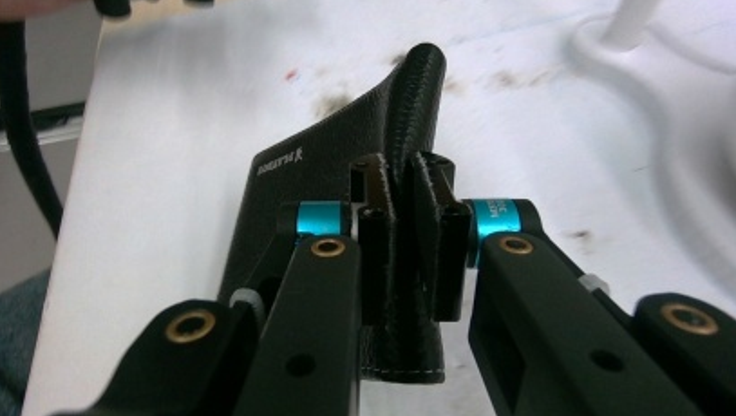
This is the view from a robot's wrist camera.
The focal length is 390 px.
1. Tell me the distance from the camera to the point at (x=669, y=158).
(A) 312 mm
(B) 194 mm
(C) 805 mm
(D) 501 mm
(B) 194 mm
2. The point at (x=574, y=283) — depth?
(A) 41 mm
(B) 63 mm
(B) 63 mm
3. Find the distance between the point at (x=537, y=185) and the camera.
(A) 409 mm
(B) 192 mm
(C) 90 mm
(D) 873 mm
(B) 192 mm
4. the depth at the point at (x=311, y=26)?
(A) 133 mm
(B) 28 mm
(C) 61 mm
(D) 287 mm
(D) 287 mm
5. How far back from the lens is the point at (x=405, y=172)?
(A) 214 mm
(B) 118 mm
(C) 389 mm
(B) 118 mm
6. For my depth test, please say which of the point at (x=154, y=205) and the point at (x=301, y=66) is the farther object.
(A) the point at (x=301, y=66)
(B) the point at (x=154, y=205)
(A) the point at (x=301, y=66)
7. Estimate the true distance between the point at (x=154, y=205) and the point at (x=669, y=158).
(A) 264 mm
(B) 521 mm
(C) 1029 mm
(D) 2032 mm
(A) 264 mm
